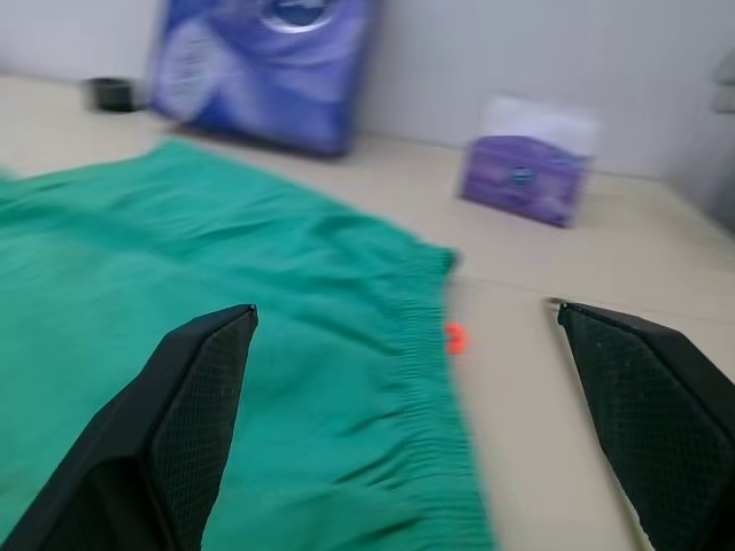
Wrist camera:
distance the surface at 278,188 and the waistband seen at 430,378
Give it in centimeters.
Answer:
25.2 centimeters.
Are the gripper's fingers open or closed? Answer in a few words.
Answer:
Open, spread apart
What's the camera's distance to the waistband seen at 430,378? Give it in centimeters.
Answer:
22.6 centimeters.
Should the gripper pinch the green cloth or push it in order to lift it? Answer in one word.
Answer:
Pinch
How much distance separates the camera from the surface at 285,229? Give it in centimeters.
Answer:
34.6 centimeters.
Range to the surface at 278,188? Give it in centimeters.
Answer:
41.2 centimeters.
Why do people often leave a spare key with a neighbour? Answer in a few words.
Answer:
In case they get locked out
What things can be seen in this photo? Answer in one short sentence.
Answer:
A green cloth garment, a blue-purple bag, a small purple packet with white on top, a small black object, a small orange item and two dark gripper fingers are on or above a pale surface.
